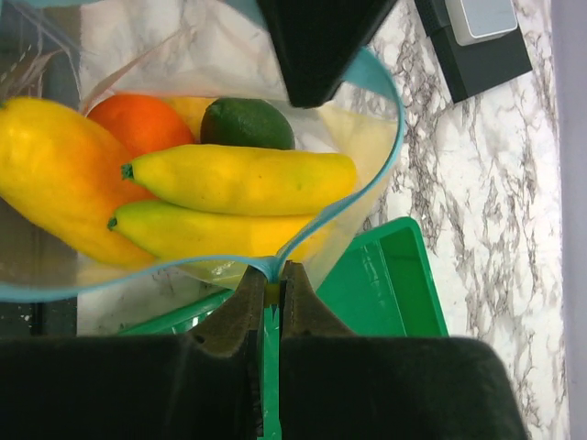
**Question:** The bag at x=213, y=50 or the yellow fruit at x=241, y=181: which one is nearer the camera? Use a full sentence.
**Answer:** For the bag at x=213, y=50 versus the yellow fruit at x=241, y=181, closer to the camera is the yellow fruit.

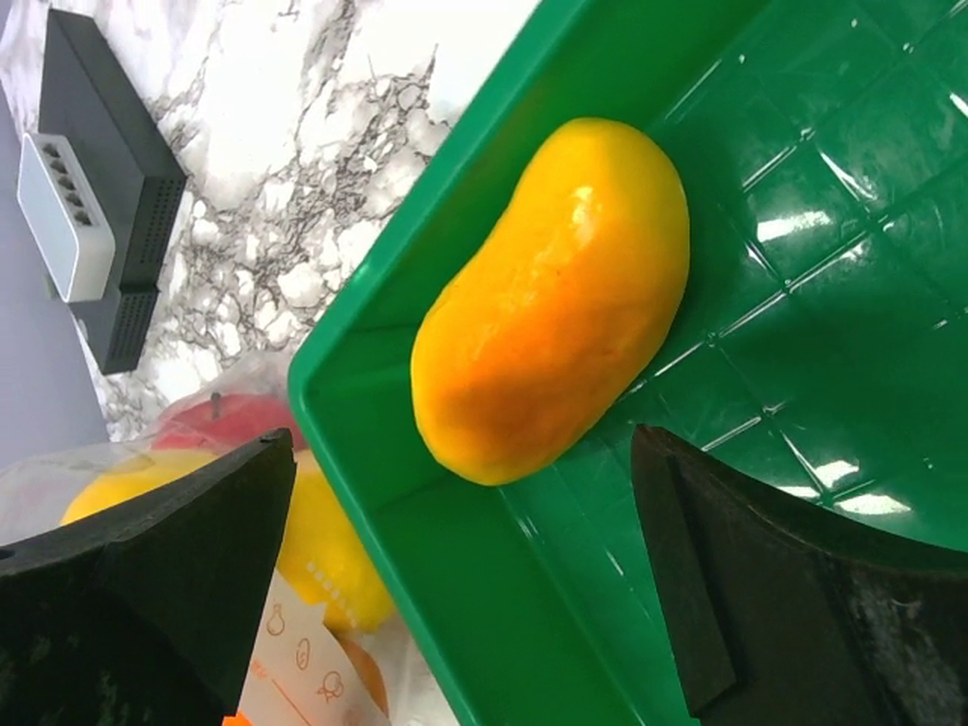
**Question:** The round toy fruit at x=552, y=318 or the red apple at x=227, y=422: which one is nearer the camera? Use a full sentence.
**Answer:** For the round toy fruit at x=552, y=318 versus the red apple at x=227, y=422, closer to the camera is the round toy fruit.

